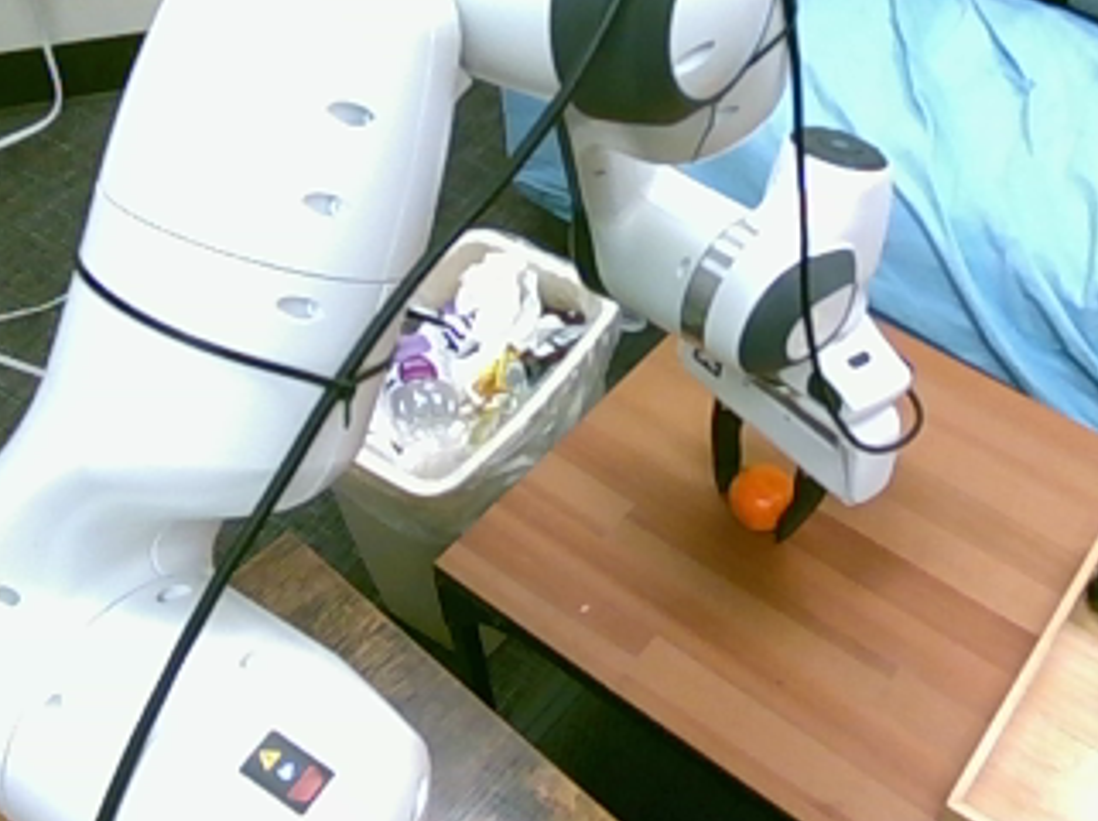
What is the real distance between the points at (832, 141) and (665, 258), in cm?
13.9
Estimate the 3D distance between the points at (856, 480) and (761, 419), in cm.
10.0
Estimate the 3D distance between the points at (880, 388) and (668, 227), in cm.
20.0
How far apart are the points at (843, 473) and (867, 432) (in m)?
0.044
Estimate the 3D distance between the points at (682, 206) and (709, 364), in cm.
22.0
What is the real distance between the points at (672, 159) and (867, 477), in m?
0.364
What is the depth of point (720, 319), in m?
0.853
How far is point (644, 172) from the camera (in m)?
0.849
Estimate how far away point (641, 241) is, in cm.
87.3
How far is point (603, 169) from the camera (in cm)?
80.9
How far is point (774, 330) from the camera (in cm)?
84.1
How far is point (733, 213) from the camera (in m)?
0.873
